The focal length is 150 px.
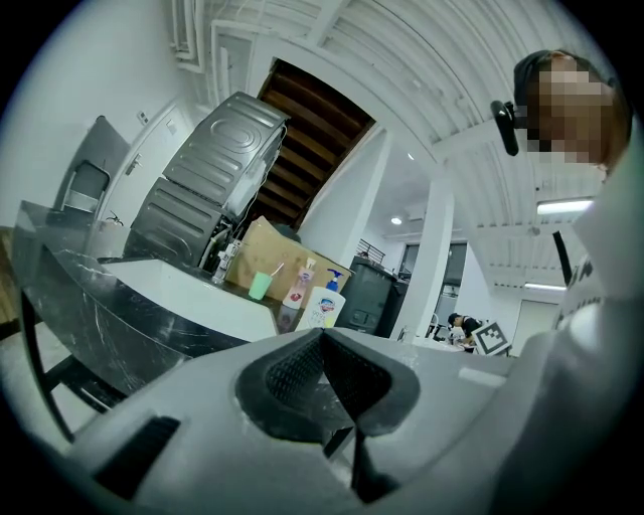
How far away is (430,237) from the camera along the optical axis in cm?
142.9

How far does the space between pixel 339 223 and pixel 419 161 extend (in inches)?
52.82

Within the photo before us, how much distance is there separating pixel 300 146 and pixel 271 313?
2.021 m

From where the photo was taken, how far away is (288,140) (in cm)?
166.2

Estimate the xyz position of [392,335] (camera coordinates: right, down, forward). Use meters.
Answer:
(0.676, 0.791, 1.277)

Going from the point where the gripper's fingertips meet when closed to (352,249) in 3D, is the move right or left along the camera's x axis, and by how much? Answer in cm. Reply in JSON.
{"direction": "right", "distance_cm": 21.1}

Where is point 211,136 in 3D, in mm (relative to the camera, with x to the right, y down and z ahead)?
(-703, -746, 691)

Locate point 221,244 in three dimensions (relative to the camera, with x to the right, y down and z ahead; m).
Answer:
(-0.648, -0.054, 0.875)

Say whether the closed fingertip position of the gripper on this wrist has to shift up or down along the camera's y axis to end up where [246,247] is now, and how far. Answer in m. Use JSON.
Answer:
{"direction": "up", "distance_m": 0.076}

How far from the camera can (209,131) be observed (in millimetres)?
679

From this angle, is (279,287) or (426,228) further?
(426,228)

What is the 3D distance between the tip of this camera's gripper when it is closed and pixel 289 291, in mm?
571

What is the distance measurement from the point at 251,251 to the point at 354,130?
183.6 cm

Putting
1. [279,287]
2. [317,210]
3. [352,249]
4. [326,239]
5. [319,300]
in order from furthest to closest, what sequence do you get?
1. [317,210]
2. [326,239]
3. [352,249]
4. [279,287]
5. [319,300]

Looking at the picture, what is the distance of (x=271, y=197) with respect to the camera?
93.34 inches

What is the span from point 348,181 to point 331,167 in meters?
0.465

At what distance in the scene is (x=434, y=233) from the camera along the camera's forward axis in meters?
1.407

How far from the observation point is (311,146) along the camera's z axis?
1697 millimetres

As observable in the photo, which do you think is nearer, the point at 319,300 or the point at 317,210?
the point at 319,300

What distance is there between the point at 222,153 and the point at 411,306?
1918 mm

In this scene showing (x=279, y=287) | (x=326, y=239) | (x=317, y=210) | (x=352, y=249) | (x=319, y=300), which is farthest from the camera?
(x=317, y=210)

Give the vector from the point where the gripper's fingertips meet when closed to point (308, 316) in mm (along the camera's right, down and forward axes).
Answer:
(-45, 113, 271)

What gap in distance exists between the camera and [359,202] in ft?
3.881

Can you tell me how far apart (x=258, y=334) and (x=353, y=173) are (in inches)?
71.64

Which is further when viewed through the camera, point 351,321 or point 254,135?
point 351,321

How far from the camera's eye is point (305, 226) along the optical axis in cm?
242.5

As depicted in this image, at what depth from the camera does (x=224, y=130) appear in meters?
0.722
